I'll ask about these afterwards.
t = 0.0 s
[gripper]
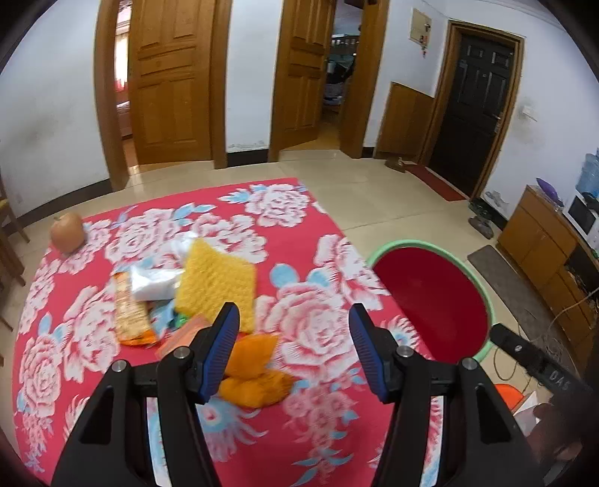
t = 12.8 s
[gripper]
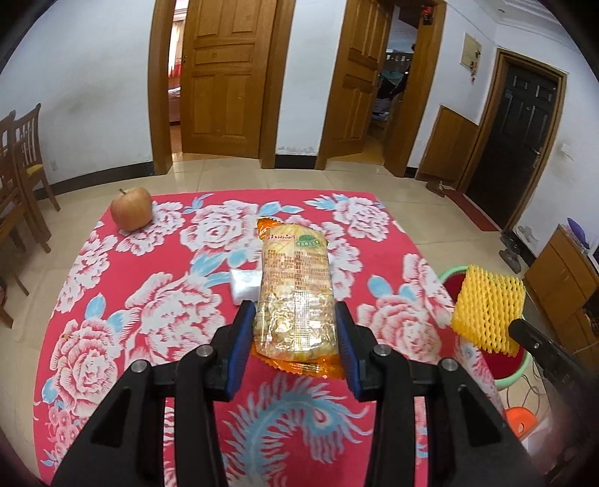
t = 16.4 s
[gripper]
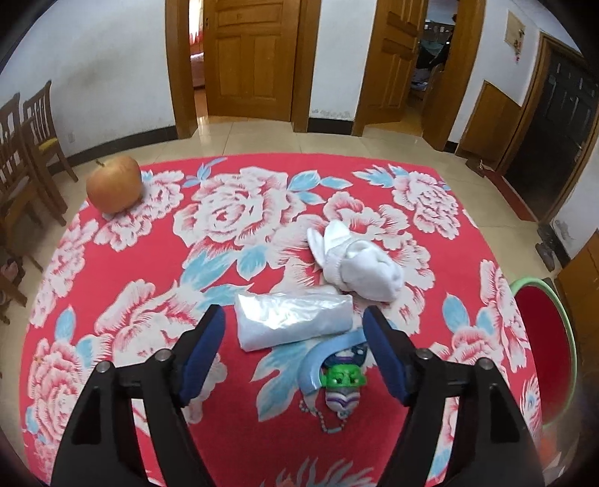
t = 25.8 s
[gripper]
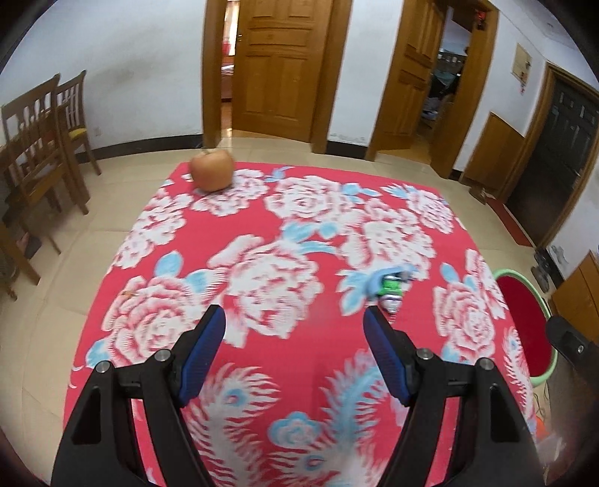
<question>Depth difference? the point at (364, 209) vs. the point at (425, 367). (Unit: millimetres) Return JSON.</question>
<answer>{"estimate_mm": 274}</answer>
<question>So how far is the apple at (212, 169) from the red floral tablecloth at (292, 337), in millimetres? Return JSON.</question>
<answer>{"estimate_mm": 240}</answer>
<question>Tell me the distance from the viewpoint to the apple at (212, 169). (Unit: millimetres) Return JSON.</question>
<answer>{"estimate_mm": 292}</answer>
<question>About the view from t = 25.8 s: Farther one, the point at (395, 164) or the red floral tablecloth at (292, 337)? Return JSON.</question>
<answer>{"estimate": "point at (395, 164)"}</answer>
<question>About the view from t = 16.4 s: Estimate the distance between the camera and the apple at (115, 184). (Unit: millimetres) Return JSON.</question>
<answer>{"estimate_mm": 177}</answer>
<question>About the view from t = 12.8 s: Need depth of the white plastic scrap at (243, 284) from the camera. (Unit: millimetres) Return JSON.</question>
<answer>{"estimate_mm": 222}</answer>
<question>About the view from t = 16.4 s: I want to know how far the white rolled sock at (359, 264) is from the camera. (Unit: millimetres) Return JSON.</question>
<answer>{"estimate_mm": 127}</answer>
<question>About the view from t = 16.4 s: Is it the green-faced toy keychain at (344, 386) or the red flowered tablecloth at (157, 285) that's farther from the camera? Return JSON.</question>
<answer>{"estimate": "red flowered tablecloth"}</answer>
